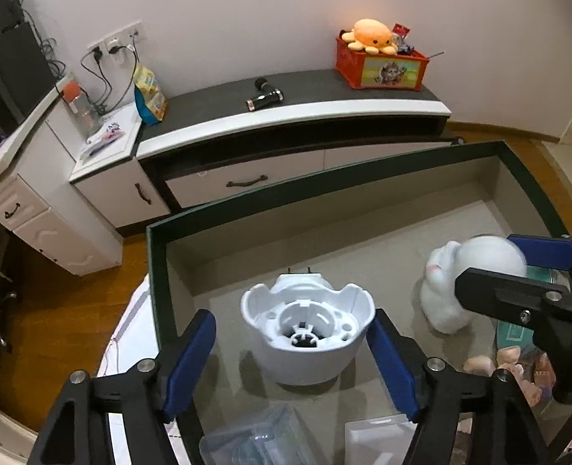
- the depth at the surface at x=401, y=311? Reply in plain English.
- The surface at x=401, y=311 sits 5.8 in from the camera.
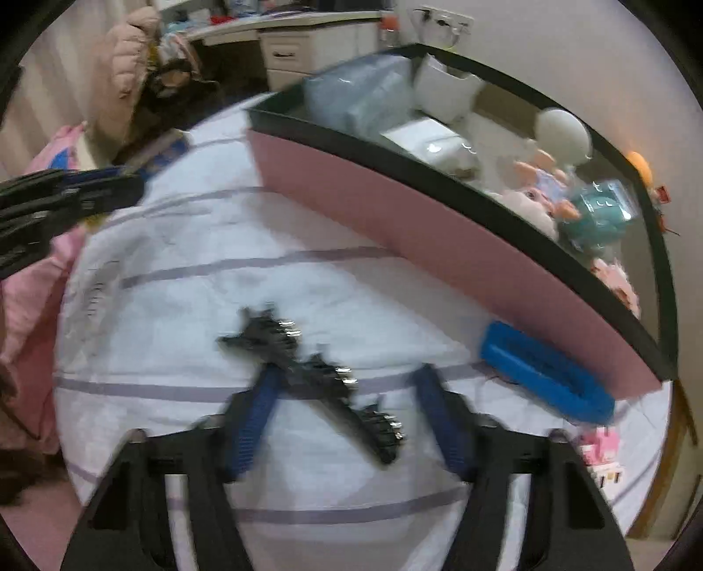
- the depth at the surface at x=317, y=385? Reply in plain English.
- The surface at x=317, y=385 sits 3.9 in from the camera.
